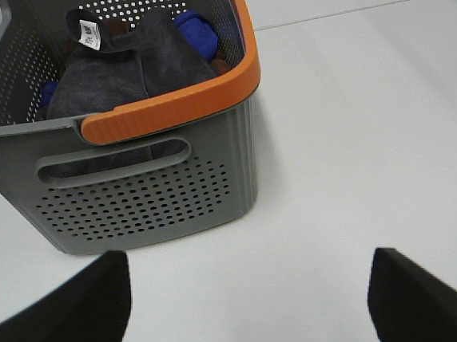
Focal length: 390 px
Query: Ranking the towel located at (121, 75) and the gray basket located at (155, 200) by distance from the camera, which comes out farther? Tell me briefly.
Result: It would be the towel.
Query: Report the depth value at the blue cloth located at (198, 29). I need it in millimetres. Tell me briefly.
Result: It's 545 mm away.
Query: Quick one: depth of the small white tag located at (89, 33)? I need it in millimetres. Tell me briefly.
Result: 482 mm or so.
